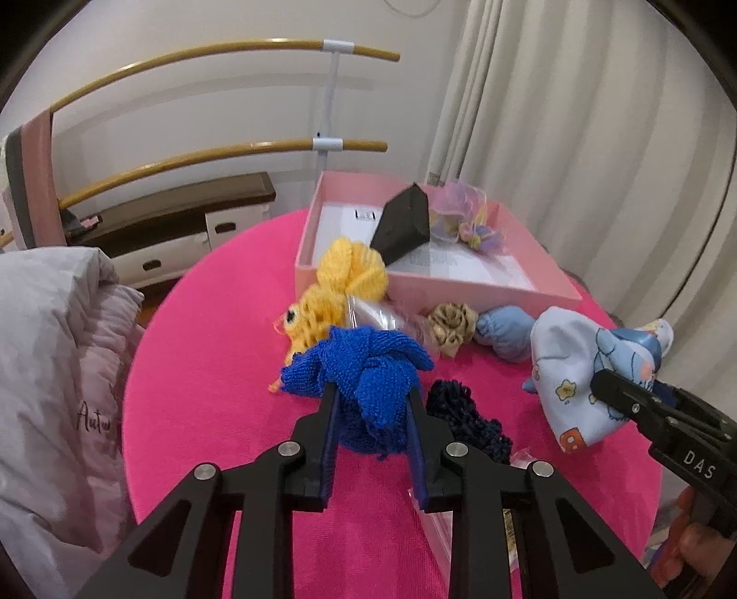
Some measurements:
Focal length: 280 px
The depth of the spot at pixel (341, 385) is 12.0 cm.
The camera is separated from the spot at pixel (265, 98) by 113.5 cm.
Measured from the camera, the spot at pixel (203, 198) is 115.8 cm away.
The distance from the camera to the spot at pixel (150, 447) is 15.7 cm.
